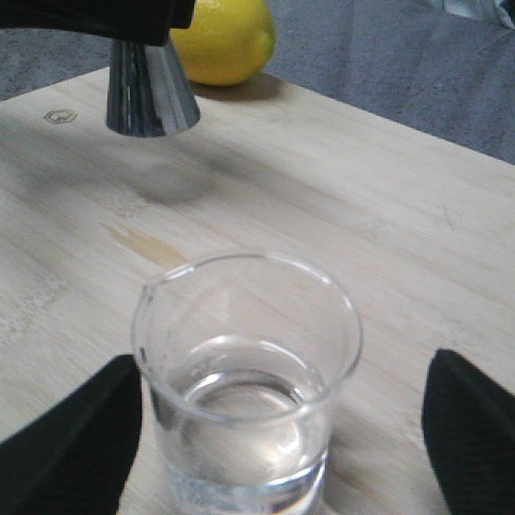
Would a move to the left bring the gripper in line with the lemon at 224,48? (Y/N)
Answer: Y
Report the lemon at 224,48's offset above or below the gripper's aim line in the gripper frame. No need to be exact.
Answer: up by 7 centimetres
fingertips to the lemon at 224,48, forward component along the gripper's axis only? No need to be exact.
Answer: ~23 centimetres
